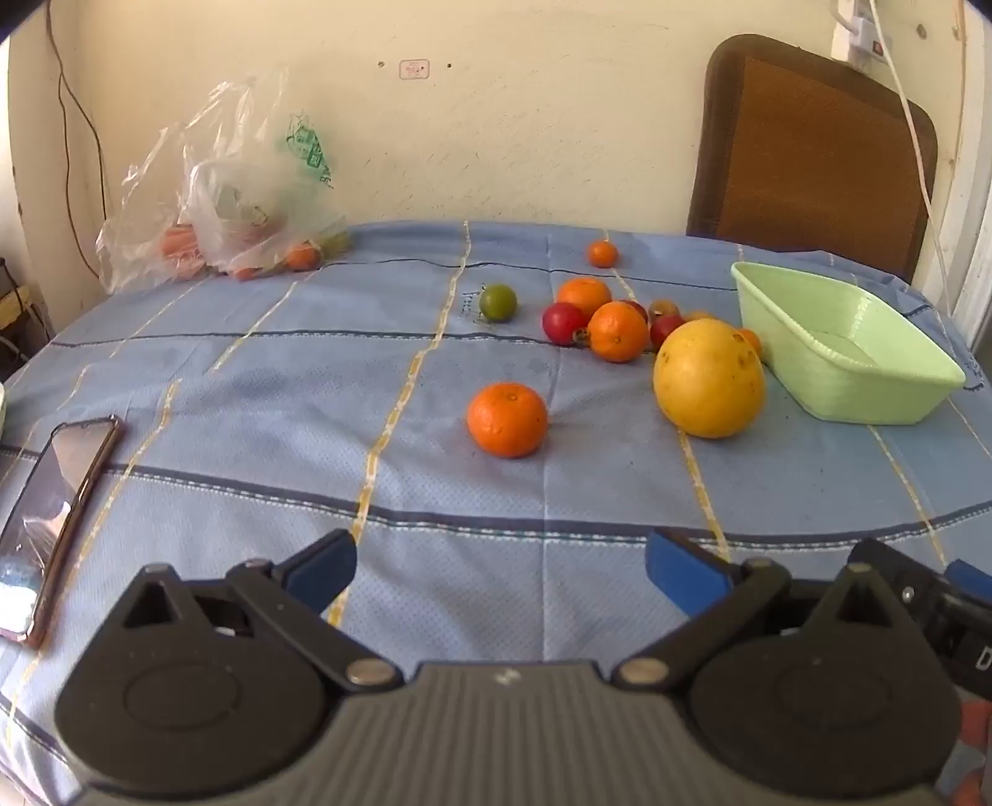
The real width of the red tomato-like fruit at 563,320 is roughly 2.6 centimeters.
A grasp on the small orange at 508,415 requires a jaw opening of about 3.9 centimeters.
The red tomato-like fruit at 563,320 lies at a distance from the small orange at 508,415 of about 11.5 centimeters.
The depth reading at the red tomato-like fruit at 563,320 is 30.2 centimeters.
